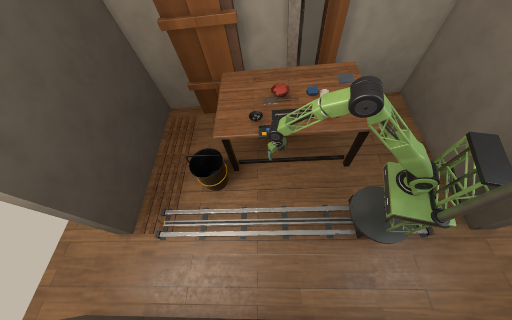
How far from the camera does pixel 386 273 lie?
1733 mm

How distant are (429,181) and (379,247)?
3.393 feet

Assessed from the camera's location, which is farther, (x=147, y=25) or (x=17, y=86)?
(x=147, y=25)

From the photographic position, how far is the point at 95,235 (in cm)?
216.3

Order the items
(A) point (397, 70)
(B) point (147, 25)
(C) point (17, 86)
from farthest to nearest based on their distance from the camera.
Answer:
(A) point (397, 70) > (B) point (147, 25) > (C) point (17, 86)

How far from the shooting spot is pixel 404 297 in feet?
5.38

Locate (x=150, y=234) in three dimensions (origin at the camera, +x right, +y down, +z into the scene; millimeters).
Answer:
(-1092, 771, 2109)

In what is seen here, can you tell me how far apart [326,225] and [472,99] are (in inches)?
65.75

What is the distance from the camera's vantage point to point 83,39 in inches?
65.43

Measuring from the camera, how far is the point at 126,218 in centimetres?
204.5

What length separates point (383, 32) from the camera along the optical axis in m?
2.10

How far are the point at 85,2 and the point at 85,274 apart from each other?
244.8 cm

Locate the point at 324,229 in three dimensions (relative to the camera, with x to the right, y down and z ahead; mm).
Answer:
(660, 670, 1962)

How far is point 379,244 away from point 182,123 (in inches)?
106.48

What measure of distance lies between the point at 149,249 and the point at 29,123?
4.595 feet

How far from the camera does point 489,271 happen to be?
5.477ft

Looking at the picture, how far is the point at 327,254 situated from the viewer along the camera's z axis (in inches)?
72.88

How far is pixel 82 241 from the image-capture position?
2144 mm

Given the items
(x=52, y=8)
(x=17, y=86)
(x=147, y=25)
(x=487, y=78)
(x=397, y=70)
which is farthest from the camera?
(x=397, y=70)

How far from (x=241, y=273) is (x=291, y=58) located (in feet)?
7.46

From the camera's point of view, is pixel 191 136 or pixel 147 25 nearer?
pixel 147 25

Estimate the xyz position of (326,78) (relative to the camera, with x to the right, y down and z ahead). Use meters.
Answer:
(0.688, -0.795, 1.987)
